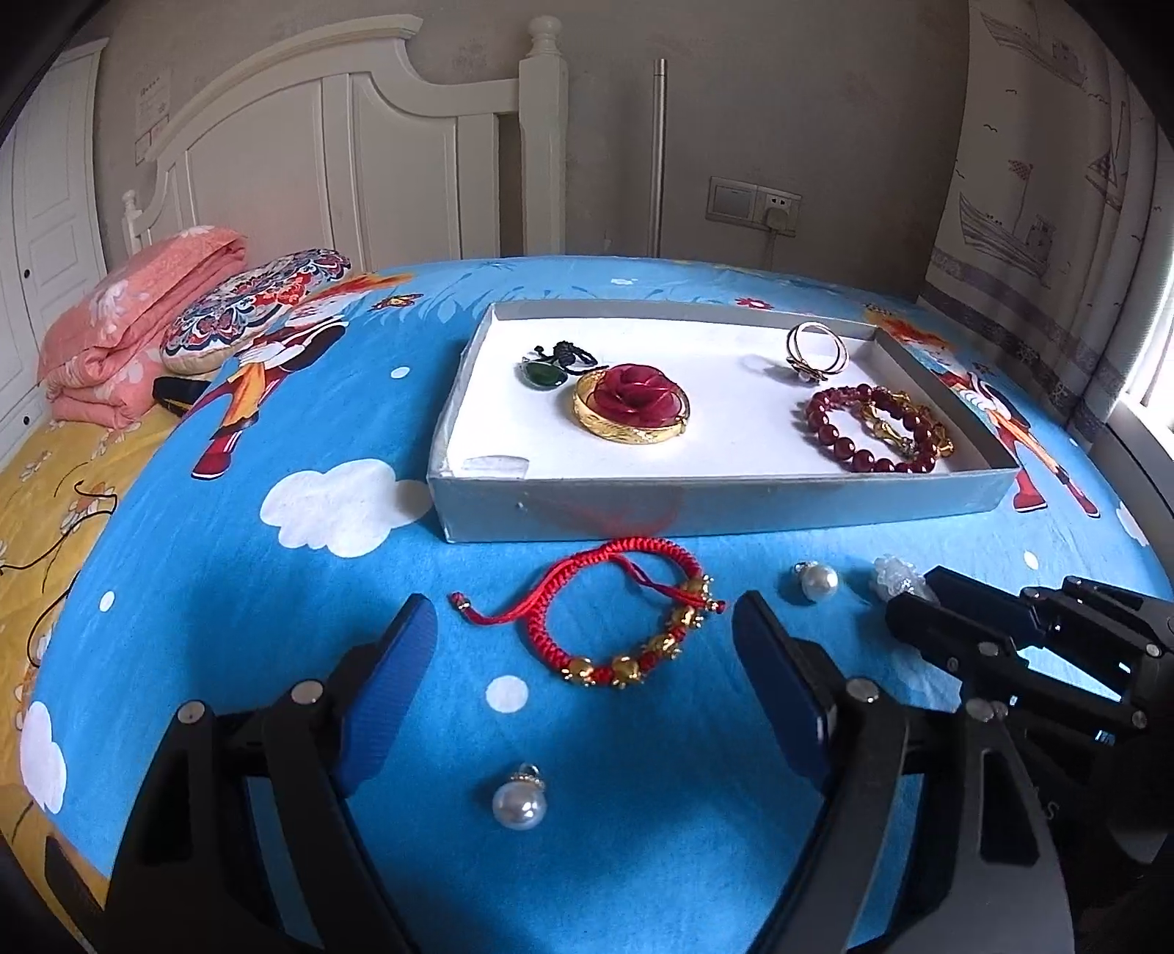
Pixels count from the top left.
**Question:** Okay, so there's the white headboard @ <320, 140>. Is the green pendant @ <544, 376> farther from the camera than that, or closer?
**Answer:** closer

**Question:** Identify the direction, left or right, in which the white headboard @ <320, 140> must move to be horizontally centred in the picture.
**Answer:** right

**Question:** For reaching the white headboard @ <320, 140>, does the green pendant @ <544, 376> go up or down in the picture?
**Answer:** up

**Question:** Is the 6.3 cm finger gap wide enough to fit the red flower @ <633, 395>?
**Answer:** yes

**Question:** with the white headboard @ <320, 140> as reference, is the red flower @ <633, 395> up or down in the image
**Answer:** down

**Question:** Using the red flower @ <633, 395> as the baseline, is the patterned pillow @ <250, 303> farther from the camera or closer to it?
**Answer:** farther

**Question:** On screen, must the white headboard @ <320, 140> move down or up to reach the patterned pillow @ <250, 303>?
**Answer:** down

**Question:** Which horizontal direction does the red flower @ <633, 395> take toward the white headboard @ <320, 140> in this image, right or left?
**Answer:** left

